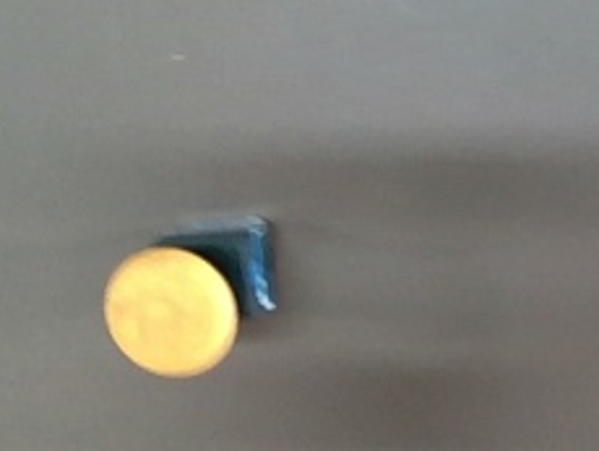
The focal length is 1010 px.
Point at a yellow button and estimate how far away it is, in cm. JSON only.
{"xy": [167, 303], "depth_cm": 29.9}
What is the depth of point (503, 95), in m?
0.355
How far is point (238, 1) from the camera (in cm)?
35.4
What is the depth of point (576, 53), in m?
0.350
